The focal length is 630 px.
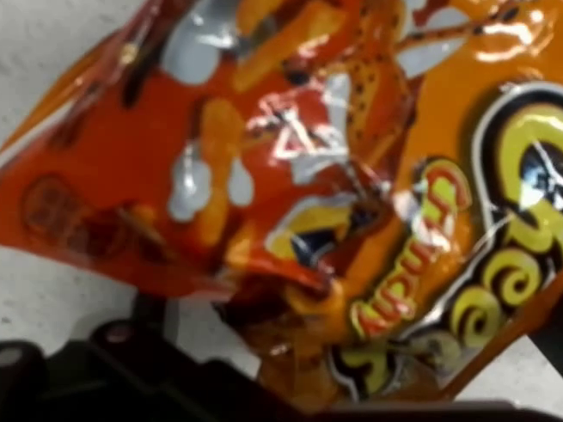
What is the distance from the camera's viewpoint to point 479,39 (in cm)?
11.1

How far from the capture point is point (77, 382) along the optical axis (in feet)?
0.363

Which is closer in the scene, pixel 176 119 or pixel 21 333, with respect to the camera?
pixel 176 119

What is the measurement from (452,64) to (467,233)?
30 mm

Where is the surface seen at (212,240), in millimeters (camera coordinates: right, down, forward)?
(-12, 5, 109)

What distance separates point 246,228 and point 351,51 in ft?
0.115

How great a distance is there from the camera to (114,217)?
109 mm

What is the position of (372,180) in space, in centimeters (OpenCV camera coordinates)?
(1.6, -0.5, 11.2)

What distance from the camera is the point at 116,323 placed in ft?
0.380

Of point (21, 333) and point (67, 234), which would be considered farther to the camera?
point (21, 333)

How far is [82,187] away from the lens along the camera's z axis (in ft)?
0.357

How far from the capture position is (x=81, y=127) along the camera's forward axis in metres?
0.108

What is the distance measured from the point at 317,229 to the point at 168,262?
28 millimetres

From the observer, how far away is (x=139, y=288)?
0.401 ft

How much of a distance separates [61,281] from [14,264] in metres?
0.013

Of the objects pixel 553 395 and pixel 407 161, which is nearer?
pixel 407 161

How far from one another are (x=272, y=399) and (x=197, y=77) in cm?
5.3

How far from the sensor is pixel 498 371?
186 mm

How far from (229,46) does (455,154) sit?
43 mm

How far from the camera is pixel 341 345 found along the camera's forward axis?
12.0 centimetres

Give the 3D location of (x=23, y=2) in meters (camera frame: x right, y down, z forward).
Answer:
(-0.057, -0.047, 0.136)
